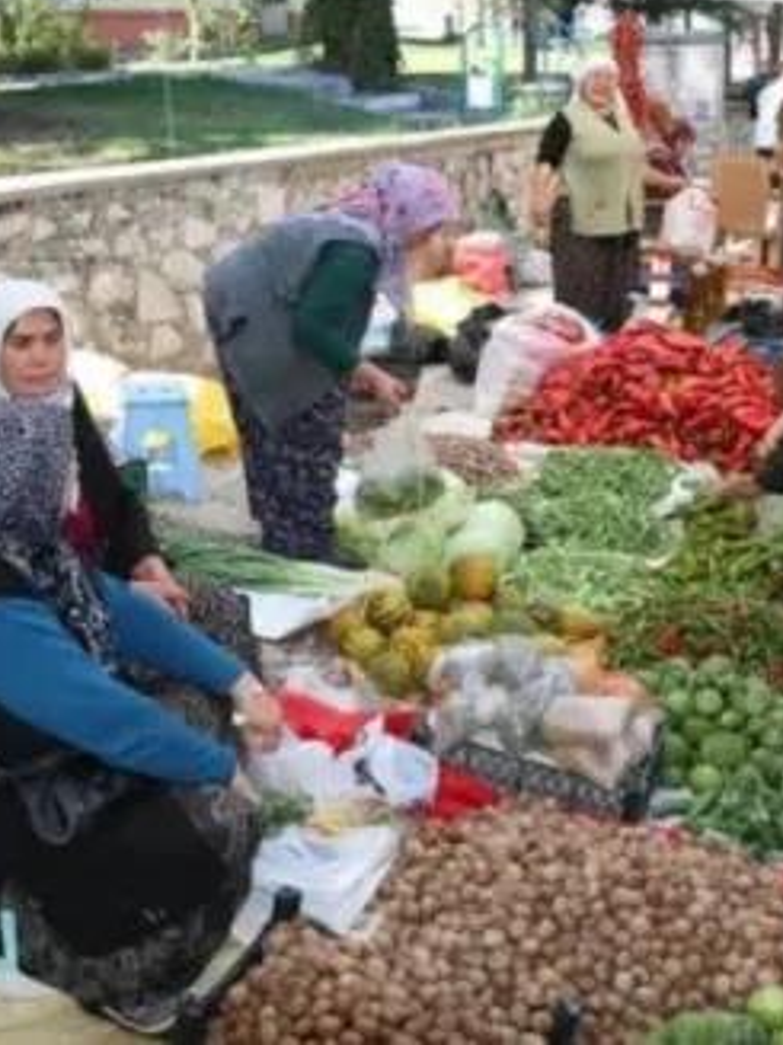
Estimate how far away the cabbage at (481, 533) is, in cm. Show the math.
Edges: (449, 538), (525, 537)
Actual span: about 26.1 cm
Span in the image = sqrt((525 - 449)^2 + (538 - 537)^2) = 76 px
Focal length: about 1540 px
Distance = focal length * actual span / span in the image = 1540 * 26.1 / 76 = 528.9 cm
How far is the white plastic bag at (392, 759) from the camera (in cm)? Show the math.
Edges: (355, 744), (434, 794)
Actual span: about 23.0 cm
Span in the image = sqrt((434 - 355)^2 + (794 - 744)^2) = 93 px
Distance = focal length * actual span / span in the image = 1540 * 23.0 / 93 = 380.9 cm
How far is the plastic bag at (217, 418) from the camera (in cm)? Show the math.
Edges: (203, 376), (221, 459)
Actual span: about 38.3 cm
Span in the image = sqrt((221 - 203)^2 + (459 - 376)^2) = 85 px
Distance = focal length * actual span / span in the image = 1540 * 38.3 / 85 = 693.9 cm
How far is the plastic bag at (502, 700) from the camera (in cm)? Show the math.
Edges: (427, 686), (578, 686)
Actual span: about 37.7 cm
Span in the image = 578 - 427 = 151 px
Distance = focal length * actual span / span in the image = 1540 * 37.7 / 151 = 384.5 cm
